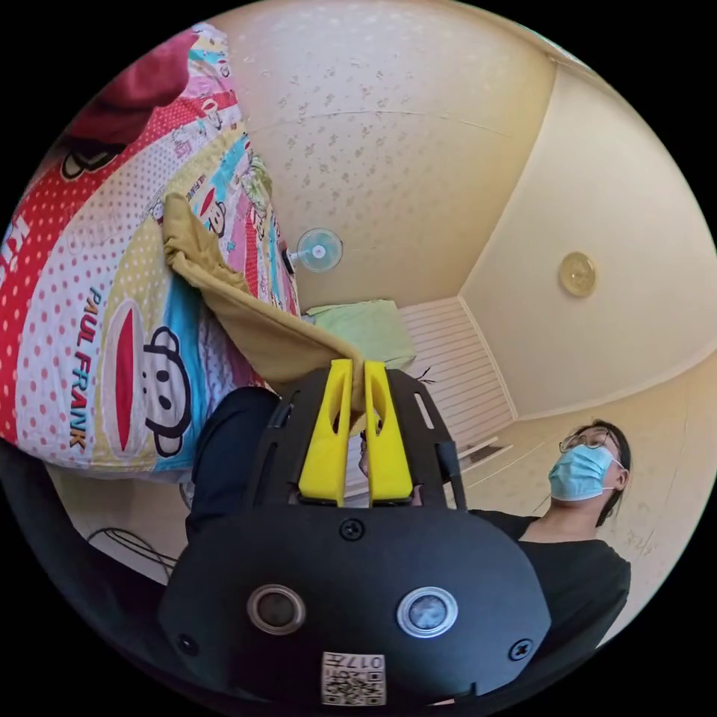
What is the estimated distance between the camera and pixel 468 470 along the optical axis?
4.947 feet

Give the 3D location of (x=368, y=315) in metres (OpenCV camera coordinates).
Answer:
(0.078, -0.632, 2.554)

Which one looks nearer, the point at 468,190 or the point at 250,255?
the point at 250,255

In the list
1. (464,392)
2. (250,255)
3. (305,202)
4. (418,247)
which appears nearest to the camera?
(250,255)

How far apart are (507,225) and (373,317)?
1.97 metres

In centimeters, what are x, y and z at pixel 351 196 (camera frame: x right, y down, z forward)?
(-8.4, -132.5, 132.2)

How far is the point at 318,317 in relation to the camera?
242.5 centimetres

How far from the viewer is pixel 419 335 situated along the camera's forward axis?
9.460ft

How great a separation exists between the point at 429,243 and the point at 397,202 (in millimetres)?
669

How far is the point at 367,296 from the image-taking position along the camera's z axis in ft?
8.47

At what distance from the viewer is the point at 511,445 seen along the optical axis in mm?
1606

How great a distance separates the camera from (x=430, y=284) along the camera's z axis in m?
2.67

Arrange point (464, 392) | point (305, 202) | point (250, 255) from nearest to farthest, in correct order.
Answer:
1. point (250, 255)
2. point (305, 202)
3. point (464, 392)

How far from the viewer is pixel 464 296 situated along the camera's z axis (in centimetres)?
299.6

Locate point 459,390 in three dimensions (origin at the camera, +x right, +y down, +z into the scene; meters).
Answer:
(1.310, 0.314, 2.647)

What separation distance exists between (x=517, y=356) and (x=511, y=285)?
0.89 m

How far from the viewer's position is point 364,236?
1722 mm

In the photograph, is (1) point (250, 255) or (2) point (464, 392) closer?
(1) point (250, 255)

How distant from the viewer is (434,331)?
291.5cm

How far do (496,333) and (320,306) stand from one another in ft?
7.81

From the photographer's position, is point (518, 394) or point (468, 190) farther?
point (518, 394)

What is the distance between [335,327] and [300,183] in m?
1.54

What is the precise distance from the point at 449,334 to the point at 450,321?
0.24 meters
